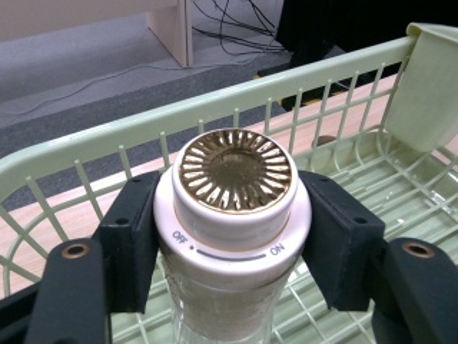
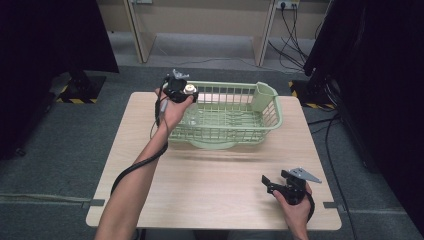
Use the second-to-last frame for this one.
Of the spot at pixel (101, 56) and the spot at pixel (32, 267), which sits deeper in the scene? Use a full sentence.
Of the spot at pixel (101, 56) and the spot at pixel (32, 267), the one with the larger depth is the spot at pixel (101, 56).
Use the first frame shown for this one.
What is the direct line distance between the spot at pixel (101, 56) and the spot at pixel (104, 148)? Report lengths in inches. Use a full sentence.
In the real scene, the spot at pixel (101, 56) and the spot at pixel (104, 148) are separated by 67.6 inches, point to point.
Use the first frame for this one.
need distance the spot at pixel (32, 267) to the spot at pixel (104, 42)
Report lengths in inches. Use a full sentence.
As the crow flies, the spot at pixel (32, 267) to the spot at pixel (104, 42) is 70.6 inches.
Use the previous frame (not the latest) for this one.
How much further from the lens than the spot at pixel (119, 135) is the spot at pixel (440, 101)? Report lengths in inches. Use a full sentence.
Compared with the spot at pixel (119, 135), the spot at pixel (440, 101) is farther from the lens by 2.8 inches.
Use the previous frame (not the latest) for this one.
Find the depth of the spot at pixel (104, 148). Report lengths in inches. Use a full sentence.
The spot at pixel (104, 148) is at a depth of 7.8 inches.
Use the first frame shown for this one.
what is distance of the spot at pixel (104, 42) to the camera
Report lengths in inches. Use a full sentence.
The distance from the camera to the spot at pixel (104, 42) comes out to 69.5 inches.
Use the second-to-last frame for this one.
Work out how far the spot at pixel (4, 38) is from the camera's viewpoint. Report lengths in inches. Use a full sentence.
The distance from the camera to the spot at pixel (4, 38) is 44.2 inches.
